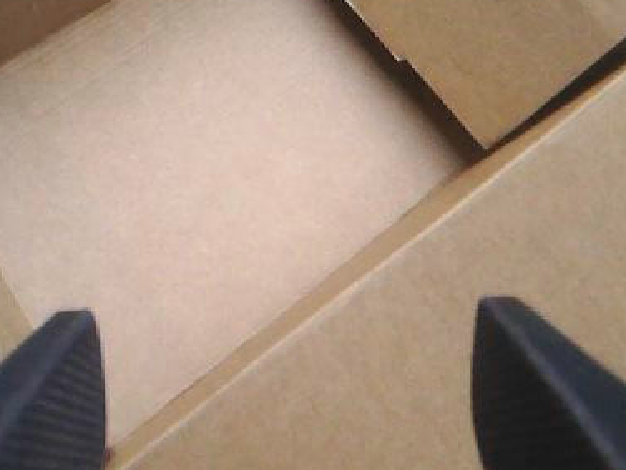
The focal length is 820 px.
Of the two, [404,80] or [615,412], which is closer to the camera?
[615,412]

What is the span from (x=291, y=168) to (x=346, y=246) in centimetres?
4.6

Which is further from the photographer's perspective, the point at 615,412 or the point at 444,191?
the point at 444,191

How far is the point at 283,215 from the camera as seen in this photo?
1.277 ft

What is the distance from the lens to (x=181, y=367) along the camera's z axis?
36.8 cm

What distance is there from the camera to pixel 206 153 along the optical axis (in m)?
0.393

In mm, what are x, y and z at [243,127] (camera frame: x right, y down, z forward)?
(-34, -53, 399)

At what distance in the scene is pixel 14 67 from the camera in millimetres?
387

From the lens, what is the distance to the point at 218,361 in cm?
37.1

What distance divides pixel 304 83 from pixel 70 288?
0.490ft

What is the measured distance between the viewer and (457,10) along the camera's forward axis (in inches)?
14.40

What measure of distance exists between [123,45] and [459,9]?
0.164 meters

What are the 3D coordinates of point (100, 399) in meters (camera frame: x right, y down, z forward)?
(-0.030, 0.023, 0.120)

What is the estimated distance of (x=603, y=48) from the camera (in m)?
0.333

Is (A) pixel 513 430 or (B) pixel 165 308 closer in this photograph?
(A) pixel 513 430

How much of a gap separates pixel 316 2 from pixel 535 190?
168 mm

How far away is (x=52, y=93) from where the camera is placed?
0.389 metres

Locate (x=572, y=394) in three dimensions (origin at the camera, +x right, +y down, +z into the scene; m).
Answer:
(0.027, 0.017, 0.091)

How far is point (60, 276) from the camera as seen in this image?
0.370 m

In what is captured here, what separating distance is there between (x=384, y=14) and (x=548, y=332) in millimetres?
311

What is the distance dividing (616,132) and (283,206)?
0.151 metres
